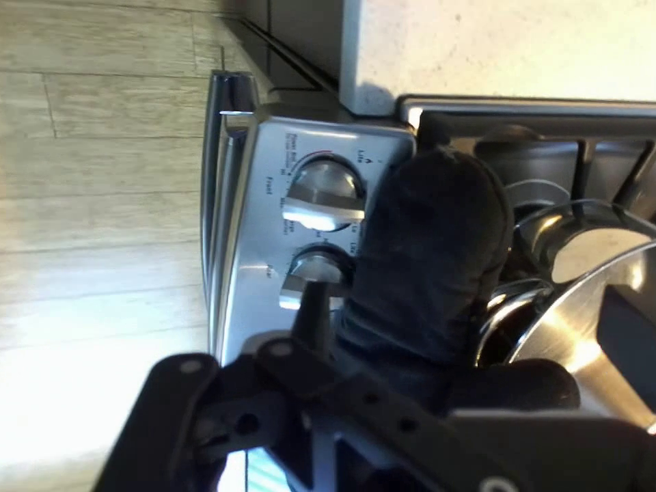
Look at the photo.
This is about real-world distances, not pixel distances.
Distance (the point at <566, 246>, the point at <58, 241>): 122.6 cm
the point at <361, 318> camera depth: 35.3 cm
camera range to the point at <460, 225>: 29.6 cm
